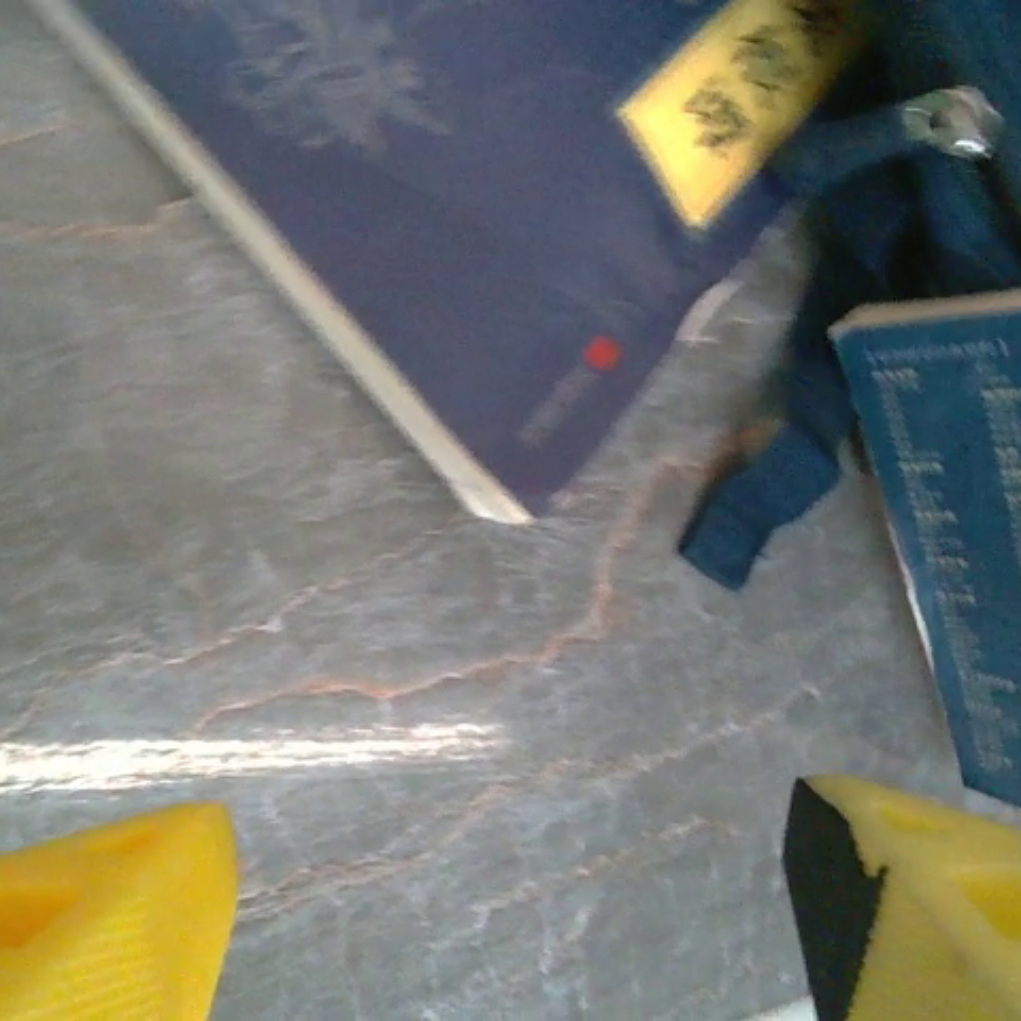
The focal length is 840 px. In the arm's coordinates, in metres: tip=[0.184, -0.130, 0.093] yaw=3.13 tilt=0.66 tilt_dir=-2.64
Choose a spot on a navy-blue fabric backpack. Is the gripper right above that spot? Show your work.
Navy-blue fabric backpack: at (1002, 147)
Going straight down, the gripper lands at: (270, 638)
Gap right in the image ≈ 0.137 m
Gap up in the image ≈ 0.095 m
Image right, in the arm's axes = (cos(yaw), sin(yaw)) = (cos(3.13), sin(3.13)) = (-1.000, 0.012)
Image up, in the arm's axes = (-sin(yaw), cos(yaw)) = (-0.012, -1.000)
Move = gap right × image right + gap up × image up = 0.137 × (-1.000, 0.012) + 0.095 × (-0.012, -1.000) = (-0.138, -0.093) m
New position = tip + move = (0.184, -0.130) + (-0.138, -0.093) = (0.046, -0.223) m
Distance to move = √((-0.138)² + (-0.093)²) = 0.166 m
Lined up (within 0.02 m)? 0.166 ≥ 0.02, so no
